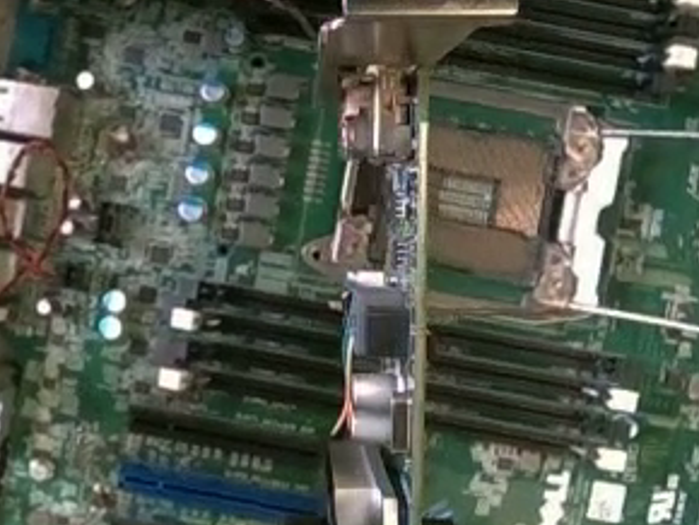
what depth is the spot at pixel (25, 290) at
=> 326 millimetres
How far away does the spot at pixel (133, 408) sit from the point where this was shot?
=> 327 millimetres
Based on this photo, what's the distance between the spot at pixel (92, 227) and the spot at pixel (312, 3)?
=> 108 millimetres
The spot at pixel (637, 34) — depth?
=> 327 millimetres
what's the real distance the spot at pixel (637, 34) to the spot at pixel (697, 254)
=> 77 millimetres
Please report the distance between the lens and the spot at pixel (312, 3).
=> 328 millimetres
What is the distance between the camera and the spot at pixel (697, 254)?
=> 331 millimetres
